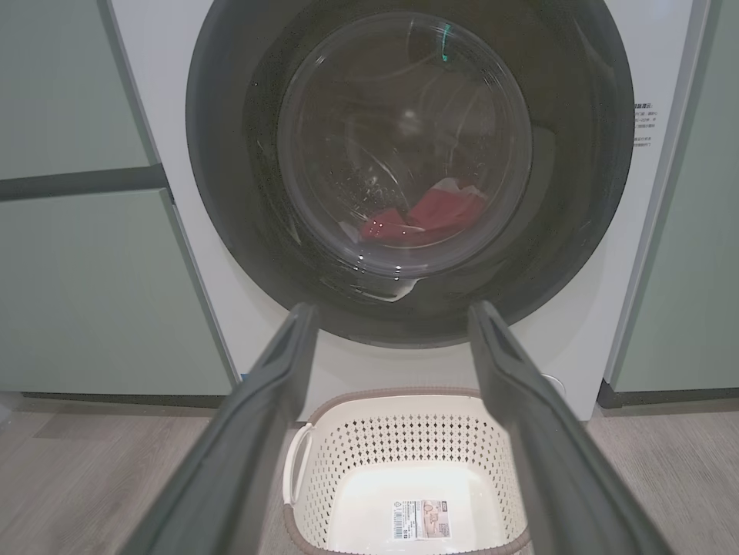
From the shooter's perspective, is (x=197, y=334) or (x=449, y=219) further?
(x=197, y=334)

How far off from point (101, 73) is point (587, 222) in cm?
61.2

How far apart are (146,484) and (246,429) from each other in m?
0.81

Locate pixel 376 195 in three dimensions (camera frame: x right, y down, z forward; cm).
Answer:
(1.3, -12.5, 58.3)

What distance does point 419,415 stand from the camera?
24.04 inches

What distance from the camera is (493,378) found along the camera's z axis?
0.262 feet

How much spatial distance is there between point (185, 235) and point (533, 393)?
60.5cm

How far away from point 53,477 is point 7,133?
0.63 m

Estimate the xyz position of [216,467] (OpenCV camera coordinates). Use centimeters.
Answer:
(-2.8, 3.5, 7.1)

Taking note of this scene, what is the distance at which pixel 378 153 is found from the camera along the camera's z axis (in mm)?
529

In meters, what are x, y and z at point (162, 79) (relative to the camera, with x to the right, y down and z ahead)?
(-0.242, -0.232, 0.467)

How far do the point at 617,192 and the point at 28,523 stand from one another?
1.05 metres

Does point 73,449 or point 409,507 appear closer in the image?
point 409,507

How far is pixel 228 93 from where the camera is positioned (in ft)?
1.39

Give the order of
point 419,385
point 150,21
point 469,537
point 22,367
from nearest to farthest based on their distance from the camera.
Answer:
point 150,21
point 469,537
point 419,385
point 22,367

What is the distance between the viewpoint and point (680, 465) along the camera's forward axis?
573 millimetres

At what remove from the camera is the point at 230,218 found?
0.50m

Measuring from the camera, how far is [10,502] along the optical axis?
69.8cm

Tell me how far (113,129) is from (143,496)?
606mm

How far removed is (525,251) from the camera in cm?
46.8

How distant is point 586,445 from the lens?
0.193 ft

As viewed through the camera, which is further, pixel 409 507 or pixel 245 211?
pixel 409 507

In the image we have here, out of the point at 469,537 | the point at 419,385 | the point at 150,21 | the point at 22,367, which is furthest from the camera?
the point at 22,367
